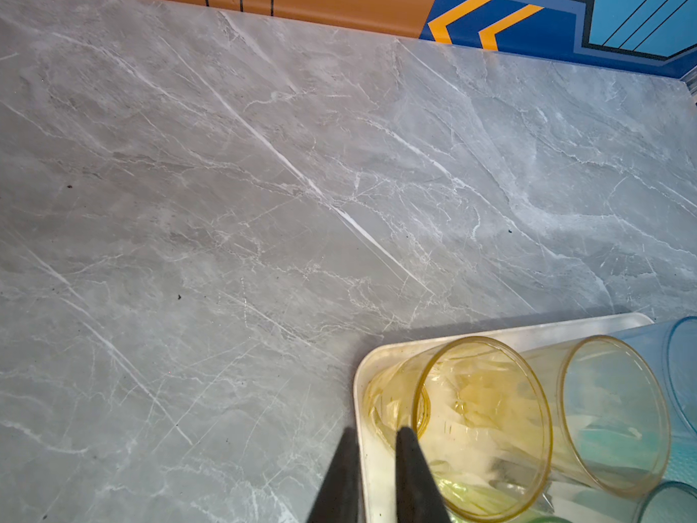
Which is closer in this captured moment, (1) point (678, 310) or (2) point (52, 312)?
(2) point (52, 312)

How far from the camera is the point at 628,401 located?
217 mm

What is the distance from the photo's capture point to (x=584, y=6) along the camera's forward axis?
457 mm

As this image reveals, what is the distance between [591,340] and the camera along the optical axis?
201mm

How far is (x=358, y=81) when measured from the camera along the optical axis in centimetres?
40.6

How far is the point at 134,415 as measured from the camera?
269 mm

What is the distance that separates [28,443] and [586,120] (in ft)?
2.28

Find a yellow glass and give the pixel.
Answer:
(483, 429)

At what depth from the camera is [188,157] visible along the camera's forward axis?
0.34m

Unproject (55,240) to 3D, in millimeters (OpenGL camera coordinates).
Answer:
(-230, 16, -292)

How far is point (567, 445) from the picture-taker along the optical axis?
0.584 ft

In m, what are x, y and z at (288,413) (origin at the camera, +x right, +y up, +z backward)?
(-0.048, -0.116, -0.289)

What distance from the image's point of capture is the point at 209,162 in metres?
0.34

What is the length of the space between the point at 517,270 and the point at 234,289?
301mm

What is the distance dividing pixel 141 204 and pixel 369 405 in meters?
0.25

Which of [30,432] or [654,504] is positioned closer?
[654,504]

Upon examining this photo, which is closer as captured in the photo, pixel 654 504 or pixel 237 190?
pixel 654 504

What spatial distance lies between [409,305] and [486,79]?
0.33 m
